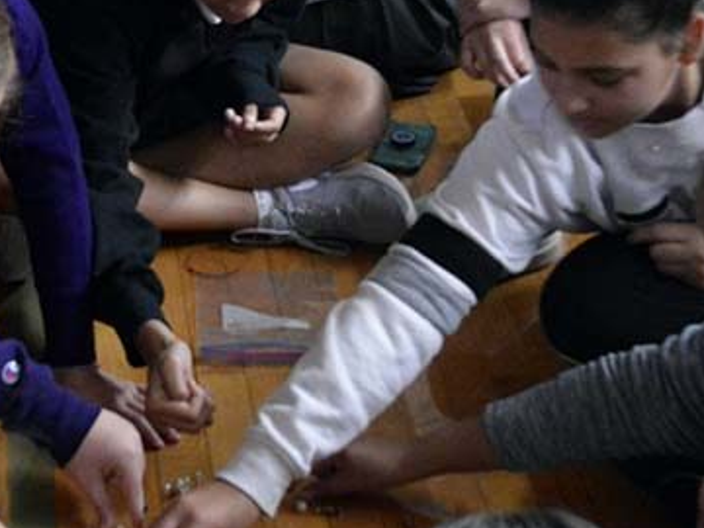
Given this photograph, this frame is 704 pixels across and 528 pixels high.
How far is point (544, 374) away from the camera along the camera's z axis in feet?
6.35

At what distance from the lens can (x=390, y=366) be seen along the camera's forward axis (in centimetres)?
163

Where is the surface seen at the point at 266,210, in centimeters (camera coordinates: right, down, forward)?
(-11, -7, 209)

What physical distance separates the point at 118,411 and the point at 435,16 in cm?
88

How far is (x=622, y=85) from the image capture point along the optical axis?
161cm

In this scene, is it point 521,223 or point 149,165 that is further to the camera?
point 149,165

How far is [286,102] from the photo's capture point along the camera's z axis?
215 cm

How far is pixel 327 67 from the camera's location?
7.21 feet

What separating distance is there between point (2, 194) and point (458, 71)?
2.71 ft

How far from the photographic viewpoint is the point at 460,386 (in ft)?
6.24

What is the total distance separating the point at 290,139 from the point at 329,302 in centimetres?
25

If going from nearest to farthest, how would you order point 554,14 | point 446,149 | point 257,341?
point 554,14
point 257,341
point 446,149

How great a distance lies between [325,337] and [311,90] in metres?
0.64

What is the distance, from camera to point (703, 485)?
1534 millimetres

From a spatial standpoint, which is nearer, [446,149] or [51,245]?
[51,245]

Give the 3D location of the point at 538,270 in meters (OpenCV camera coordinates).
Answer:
(0.24, 0.01, 2.10)

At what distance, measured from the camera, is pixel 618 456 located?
162 centimetres

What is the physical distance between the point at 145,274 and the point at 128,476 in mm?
314

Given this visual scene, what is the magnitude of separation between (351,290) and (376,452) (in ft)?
1.27

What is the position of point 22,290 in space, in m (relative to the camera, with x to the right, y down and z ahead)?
(-0.41, 0.03, 1.96)

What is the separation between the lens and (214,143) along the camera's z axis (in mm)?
2098

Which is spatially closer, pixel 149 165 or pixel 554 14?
pixel 554 14

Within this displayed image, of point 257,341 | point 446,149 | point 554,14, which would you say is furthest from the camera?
point 446,149
